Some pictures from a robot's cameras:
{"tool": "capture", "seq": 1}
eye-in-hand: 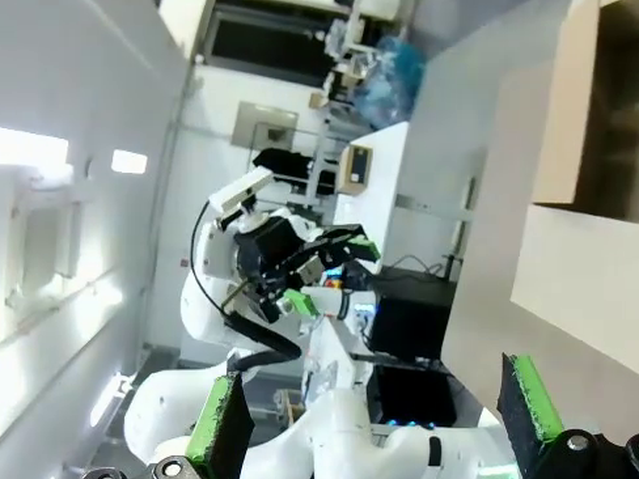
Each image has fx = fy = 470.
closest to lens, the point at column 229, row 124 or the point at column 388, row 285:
the point at column 388, row 285
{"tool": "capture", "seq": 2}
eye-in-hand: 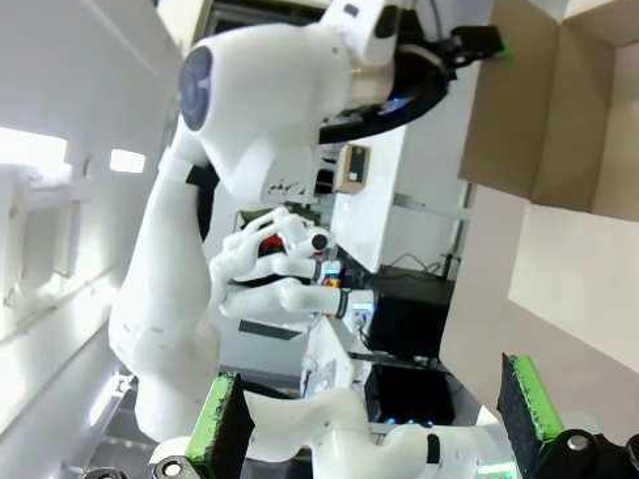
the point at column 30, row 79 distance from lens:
193 centimetres
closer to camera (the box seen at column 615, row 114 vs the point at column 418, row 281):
the box seen at column 615, row 114
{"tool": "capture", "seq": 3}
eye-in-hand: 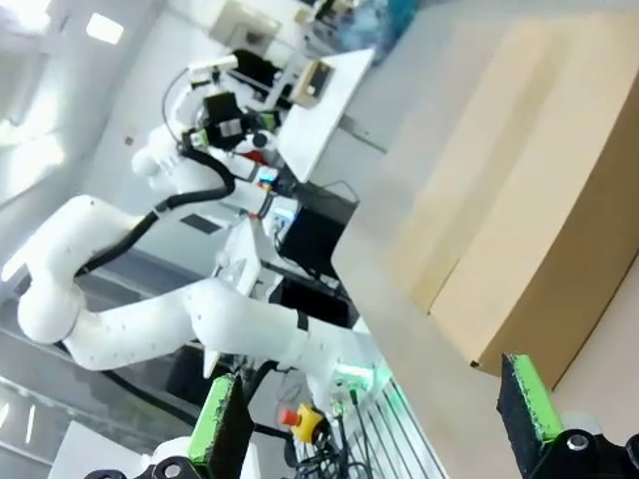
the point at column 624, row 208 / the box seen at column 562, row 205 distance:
6 centimetres
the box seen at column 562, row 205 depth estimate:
34 centimetres
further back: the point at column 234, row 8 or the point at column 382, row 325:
the point at column 234, row 8
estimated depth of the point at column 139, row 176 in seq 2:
373 centimetres
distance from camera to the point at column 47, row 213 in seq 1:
234 centimetres
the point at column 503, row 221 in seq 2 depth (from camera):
79 centimetres
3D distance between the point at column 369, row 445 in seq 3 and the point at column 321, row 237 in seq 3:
118 centimetres
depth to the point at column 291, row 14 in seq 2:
449 centimetres
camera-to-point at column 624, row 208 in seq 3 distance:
34 centimetres
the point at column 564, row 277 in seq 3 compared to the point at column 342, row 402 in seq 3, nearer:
the point at column 564, row 277 in seq 3
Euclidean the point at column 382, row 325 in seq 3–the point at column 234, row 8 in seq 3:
432 centimetres
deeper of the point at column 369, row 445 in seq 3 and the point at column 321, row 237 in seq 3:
the point at column 321, row 237 in seq 3
